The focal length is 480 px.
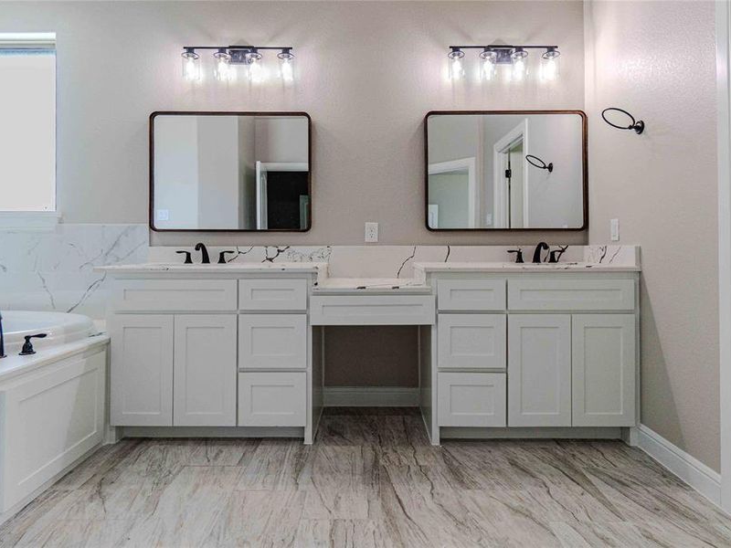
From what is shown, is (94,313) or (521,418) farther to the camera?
(94,313)

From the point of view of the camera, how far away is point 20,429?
1.69m

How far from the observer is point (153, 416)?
2291 mm

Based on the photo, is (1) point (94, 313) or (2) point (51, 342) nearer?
(2) point (51, 342)

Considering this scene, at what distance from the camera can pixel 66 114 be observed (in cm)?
284

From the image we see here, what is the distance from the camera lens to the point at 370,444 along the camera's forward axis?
2.33m

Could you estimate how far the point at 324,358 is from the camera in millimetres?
2925

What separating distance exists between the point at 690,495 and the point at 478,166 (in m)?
1.86

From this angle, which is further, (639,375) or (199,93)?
(199,93)

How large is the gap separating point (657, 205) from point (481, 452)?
1.36 meters

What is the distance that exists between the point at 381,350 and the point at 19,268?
2220 mm

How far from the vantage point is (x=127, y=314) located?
229cm

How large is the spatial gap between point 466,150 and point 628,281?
1143 mm

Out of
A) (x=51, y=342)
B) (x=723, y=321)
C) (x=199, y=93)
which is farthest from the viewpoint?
(x=199, y=93)

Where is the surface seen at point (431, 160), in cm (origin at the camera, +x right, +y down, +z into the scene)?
(39, -67, 286)

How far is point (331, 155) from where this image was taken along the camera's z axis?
2894mm

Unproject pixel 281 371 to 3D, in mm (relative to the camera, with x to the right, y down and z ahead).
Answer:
(-403, 467, 2299)

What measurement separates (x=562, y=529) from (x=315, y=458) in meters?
1.03

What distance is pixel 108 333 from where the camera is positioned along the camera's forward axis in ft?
7.58

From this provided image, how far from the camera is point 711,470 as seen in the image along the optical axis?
1830mm

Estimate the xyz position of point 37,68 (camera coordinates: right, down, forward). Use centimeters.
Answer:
(-206, -130, 297)

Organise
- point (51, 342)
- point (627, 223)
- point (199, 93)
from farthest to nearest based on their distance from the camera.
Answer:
point (199, 93), point (627, 223), point (51, 342)

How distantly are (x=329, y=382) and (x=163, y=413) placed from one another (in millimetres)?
992
